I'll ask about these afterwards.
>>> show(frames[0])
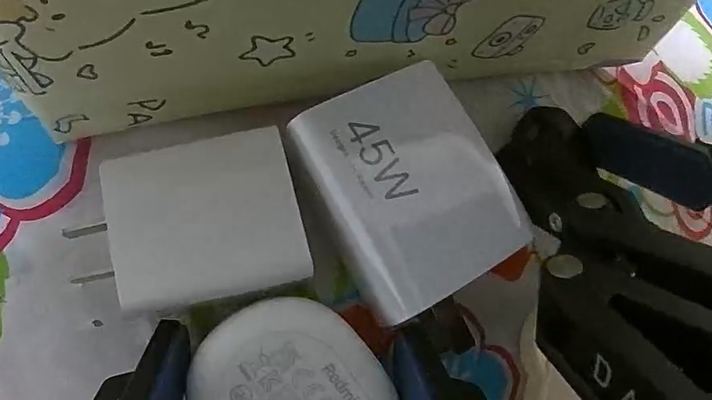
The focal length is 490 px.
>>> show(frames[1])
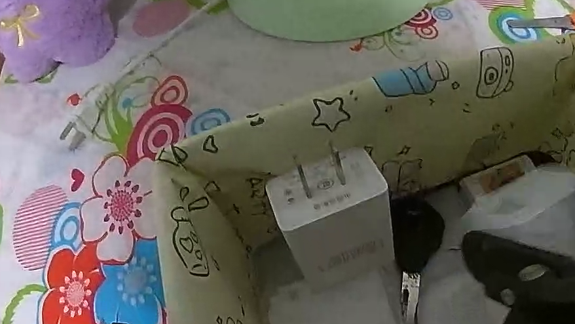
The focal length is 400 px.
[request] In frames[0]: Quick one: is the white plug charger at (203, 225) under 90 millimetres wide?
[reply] Yes
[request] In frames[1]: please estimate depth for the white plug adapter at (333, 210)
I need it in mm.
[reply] Its depth is about 133 millimetres.
